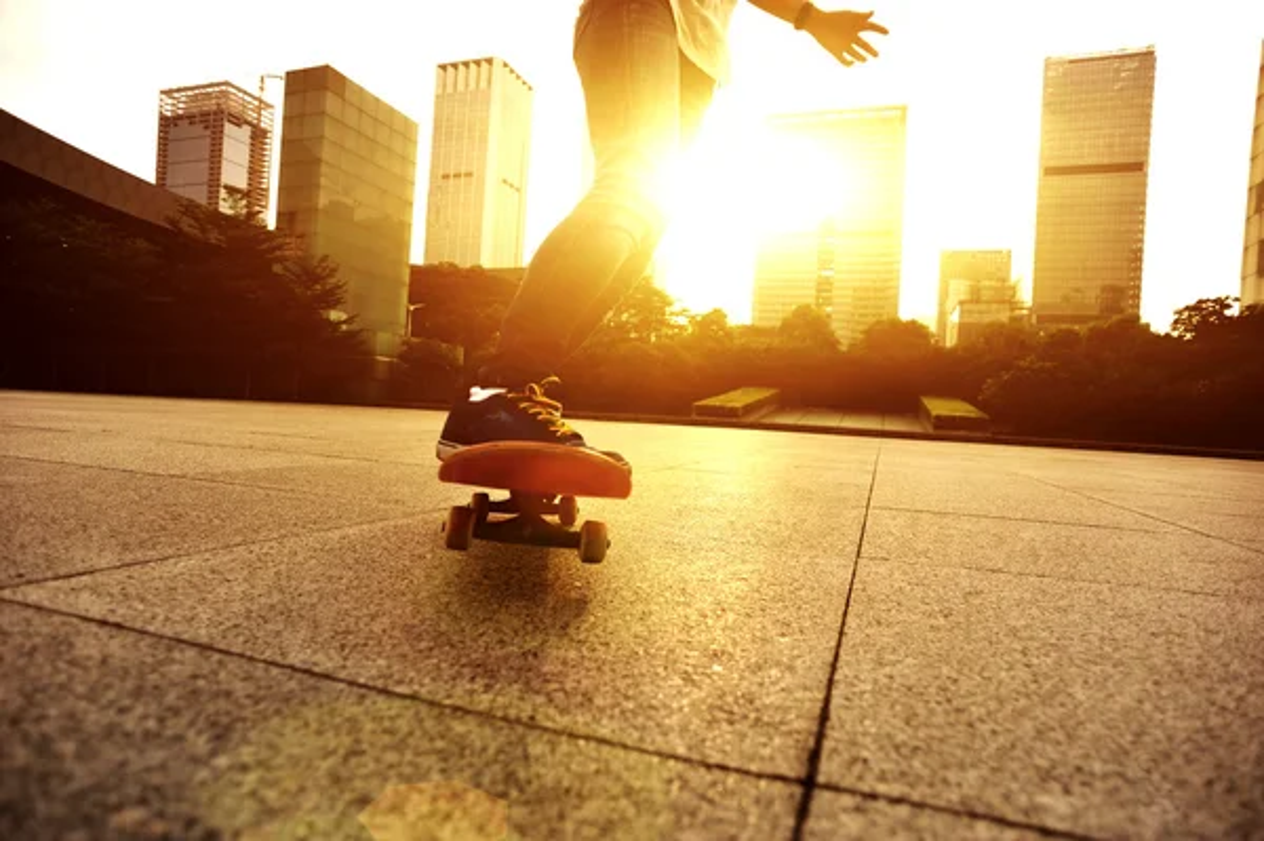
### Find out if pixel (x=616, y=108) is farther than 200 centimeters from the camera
Nope

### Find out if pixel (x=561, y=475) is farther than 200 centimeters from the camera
Nope

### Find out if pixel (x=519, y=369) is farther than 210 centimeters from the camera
Nope

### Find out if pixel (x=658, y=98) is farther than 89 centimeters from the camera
Yep

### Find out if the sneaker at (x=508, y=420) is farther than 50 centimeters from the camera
Yep

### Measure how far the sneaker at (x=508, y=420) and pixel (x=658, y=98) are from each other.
About 0.514 meters.

